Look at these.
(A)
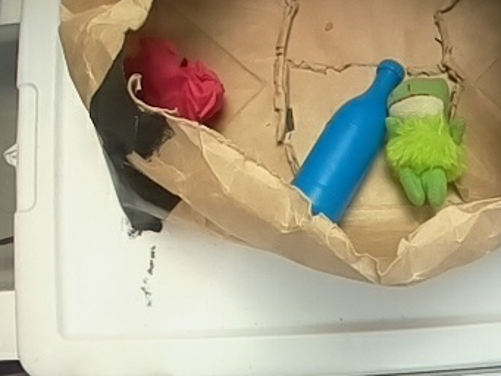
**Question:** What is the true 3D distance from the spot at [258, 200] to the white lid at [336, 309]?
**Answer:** 0.122 m

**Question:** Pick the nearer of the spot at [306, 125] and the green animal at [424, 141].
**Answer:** the green animal at [424, 141]

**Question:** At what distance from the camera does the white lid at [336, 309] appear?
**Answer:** 0.278 m

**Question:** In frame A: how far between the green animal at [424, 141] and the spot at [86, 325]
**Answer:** 0.227 m

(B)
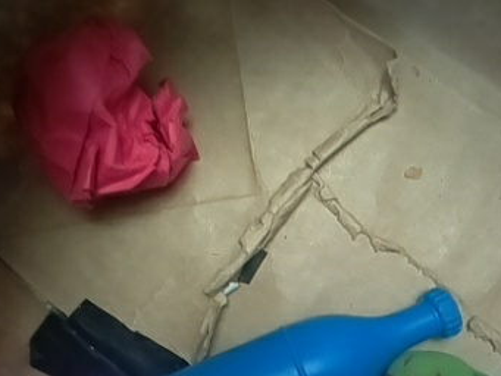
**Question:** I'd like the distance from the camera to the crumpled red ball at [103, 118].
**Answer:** 0.148 m

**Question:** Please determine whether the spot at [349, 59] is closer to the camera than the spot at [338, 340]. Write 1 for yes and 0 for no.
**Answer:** 0

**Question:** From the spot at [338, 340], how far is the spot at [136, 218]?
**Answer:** 0.087 m

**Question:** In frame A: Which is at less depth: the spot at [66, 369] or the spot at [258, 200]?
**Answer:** the spot at [258, 200]

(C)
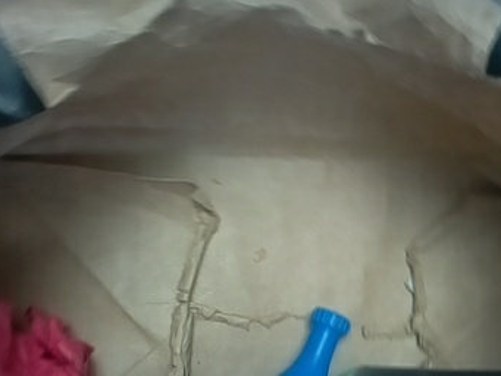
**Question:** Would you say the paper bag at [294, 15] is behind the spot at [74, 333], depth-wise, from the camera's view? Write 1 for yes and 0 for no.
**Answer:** 0

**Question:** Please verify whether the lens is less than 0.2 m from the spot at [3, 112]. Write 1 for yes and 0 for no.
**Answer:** 1

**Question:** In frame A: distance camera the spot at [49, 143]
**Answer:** 0.324 m

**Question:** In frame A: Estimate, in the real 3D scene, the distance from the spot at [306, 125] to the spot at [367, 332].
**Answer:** 0.132 m

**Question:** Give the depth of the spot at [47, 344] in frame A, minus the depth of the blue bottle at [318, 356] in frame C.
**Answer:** 0.095 m

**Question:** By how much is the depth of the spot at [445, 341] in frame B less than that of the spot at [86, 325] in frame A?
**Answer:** 0.134 m

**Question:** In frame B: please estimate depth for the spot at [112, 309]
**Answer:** 0.180 m

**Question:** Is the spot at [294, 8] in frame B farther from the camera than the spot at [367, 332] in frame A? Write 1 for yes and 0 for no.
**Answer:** 0

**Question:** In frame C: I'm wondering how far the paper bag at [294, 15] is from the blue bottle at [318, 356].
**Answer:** 0.136 m

